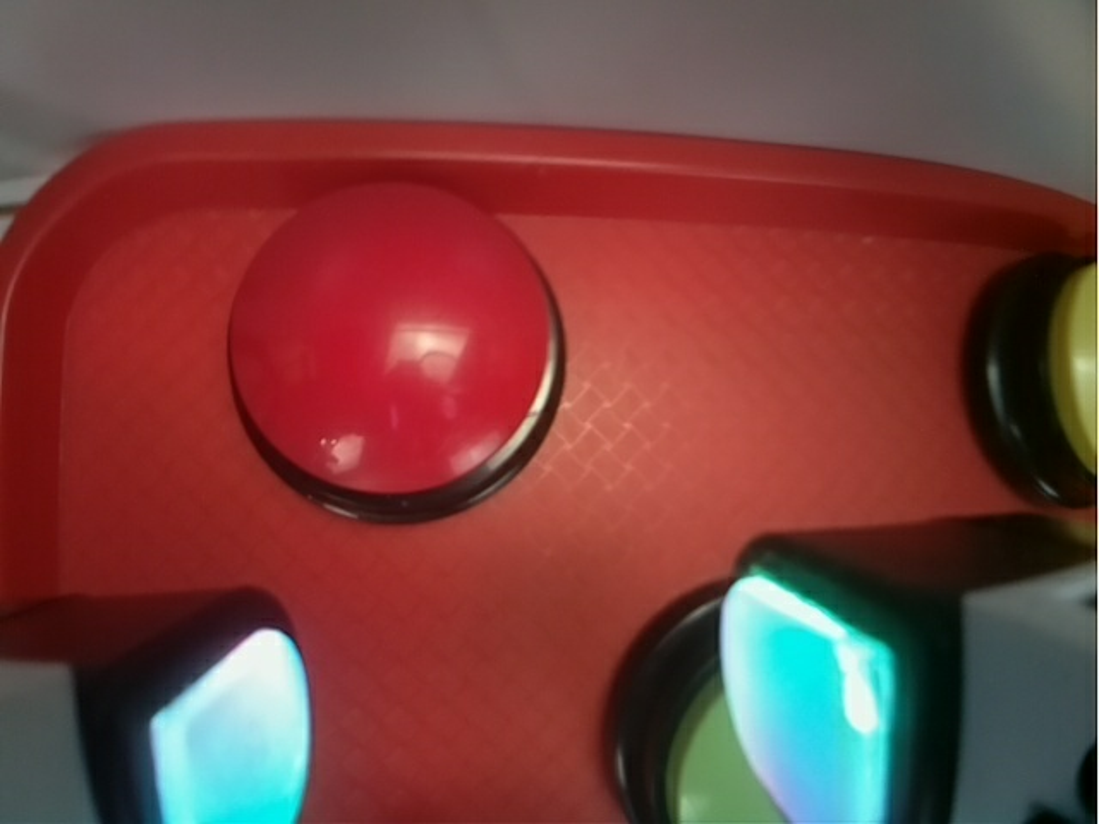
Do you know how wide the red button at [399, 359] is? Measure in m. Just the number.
0.075

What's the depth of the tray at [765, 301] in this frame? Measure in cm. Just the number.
17.0

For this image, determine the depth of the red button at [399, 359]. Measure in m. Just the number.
0.119

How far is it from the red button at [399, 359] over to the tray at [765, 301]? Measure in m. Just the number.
0.114

